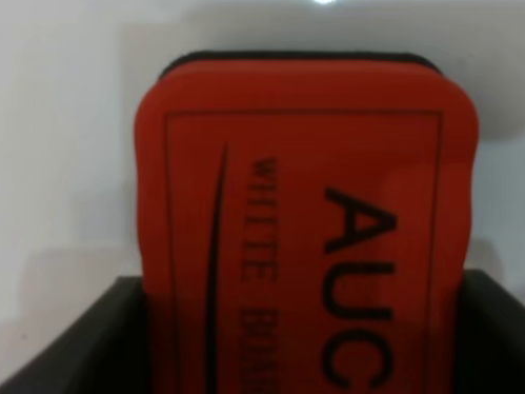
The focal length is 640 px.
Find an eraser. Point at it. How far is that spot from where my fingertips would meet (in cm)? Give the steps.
Where the fingertips would meet: at (296, 302), depth: about 12.0 cm
Eraser: at (306, 227), depth: about 10.8 cm
Forward = object depth - fingertip depth = 10.8 - 12.0 = -1.2 cm
Right of the fingertips: about 0.1 cm
Down from the fingertips: about -1.6 cm
Straight-line distance = sqrt(forward^2 + right^2 + down^2) = sqrt((-1.2)^2 + 0.1^2 + (-1.6)^2) = 2.0 cm
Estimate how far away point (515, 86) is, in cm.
14.5
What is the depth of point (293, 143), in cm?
10.5
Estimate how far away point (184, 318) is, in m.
0.111
